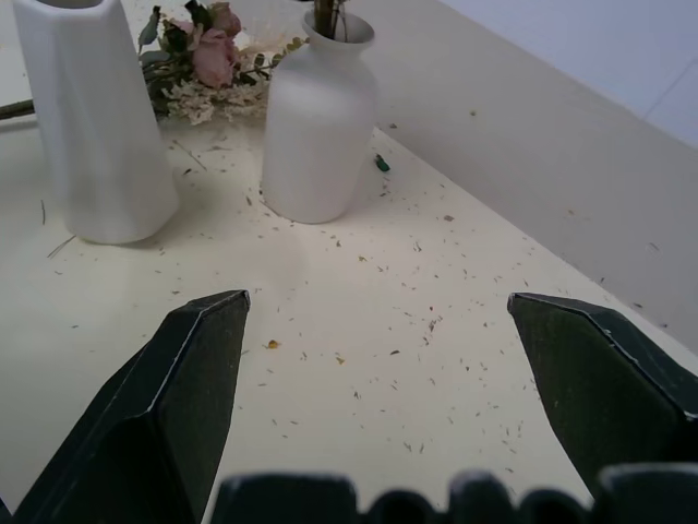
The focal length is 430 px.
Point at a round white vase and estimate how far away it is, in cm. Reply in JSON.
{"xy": [317, 121], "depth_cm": 27.8}
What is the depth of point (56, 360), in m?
0.236
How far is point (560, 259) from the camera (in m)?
0.396
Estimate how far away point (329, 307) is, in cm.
30.4
